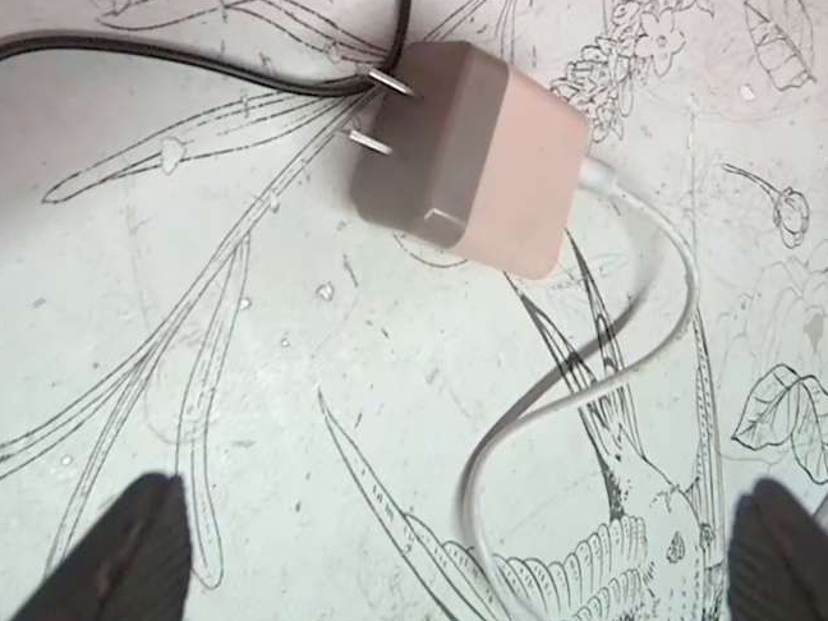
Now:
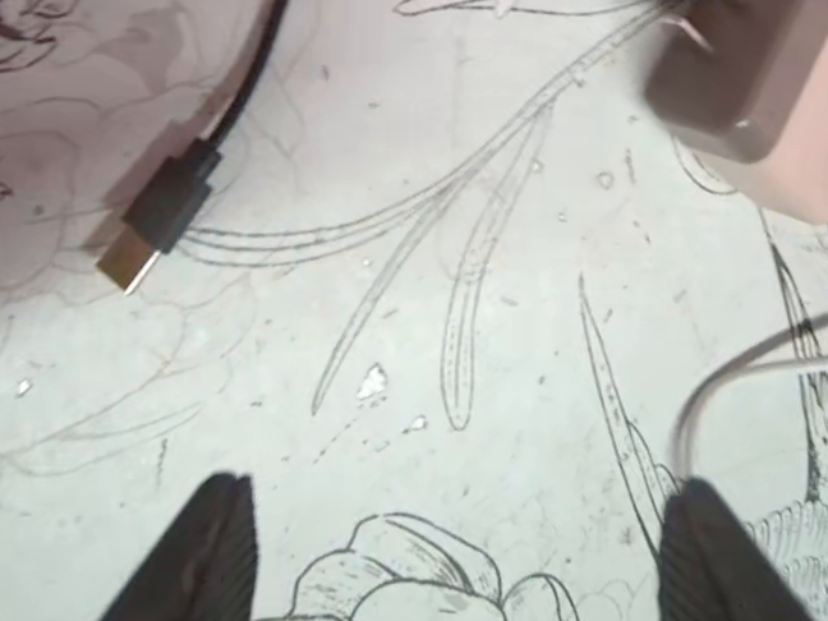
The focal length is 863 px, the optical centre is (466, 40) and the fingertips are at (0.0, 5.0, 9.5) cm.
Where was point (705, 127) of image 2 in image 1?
[402, 222]
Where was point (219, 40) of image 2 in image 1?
out of view
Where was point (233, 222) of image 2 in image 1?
out of view
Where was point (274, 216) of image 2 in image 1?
out of view
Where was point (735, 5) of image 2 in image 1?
[412, 98]
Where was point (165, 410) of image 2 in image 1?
out of view
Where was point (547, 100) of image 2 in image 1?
[242, 235]
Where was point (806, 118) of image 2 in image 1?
[492, 191]
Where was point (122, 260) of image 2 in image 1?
out of view
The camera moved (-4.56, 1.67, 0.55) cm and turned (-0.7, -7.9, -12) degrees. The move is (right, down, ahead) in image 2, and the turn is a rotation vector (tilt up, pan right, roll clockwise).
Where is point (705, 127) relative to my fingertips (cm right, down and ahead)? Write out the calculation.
Match in image 1: (402, 222)
Lens distortion: small
Corrected for the turn = (402, 222) rotated by (0.7, 7.9, 12) degrees = (485, 206)
Parallax in x = 485 − 705 = -220 px
Pixels from centre = 485 − 466 = 19 px
Depth = (focal length × move right − pixels from centre × move ahead) / parallax = (863 × (-4.56) − 19 × 0.55) / (-220) = (-3935.28 − 10.45) / (-220) = -3945.73 / (-220) = 17.9 cm
Right of the camera = (x − centre x) × depth / focal length = (705 − 466) × 17.9 / 863 = 5.0 cm
Down from the camera = (y − centre y) × depth / focal length = (127 − 40) × 17.9 / 863 = 1.8 cm
From the fingertips = (right, down, depth) − fingertips = (5.0, 1.8, 17.9) − (0.0, 5.0, 9.5) = (5.0, -3.2, 8.4) cm
Between the fingers? no
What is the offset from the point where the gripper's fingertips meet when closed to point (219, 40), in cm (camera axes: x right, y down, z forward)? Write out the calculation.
Match in image 1: out of view, so can't triangulate
Estimated depth ≈ 14.7 cm
Right of the camera = (x − centre x) × depth / focal length = (219 − 466) × 14.7 / 863 = -4.2 cm
Down from the camera = (y − centre y) × depth / focal length = (40 − 40) × 14.7 / 863 = 0.0 cm
From the fingertips = (right, down, depth) − fingertips = (-4.2, 0.0, 14.7) − (0.0, 5.0, 9.5) = (-4.2, -5.0, 5.2) cm
Between the fingers? no
